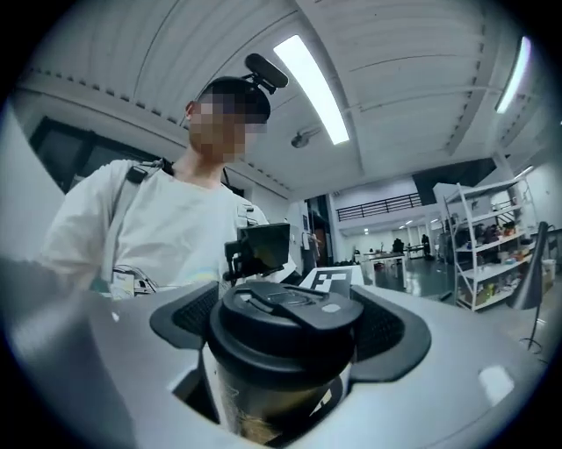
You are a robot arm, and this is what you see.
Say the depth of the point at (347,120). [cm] about 124.8 cm
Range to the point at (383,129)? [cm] about 130.3 cm
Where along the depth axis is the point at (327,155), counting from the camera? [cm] about 193.4 cm
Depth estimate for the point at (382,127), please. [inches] about 50.3 in
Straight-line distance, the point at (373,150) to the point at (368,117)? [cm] about 68.1 cm
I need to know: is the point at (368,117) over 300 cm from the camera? no
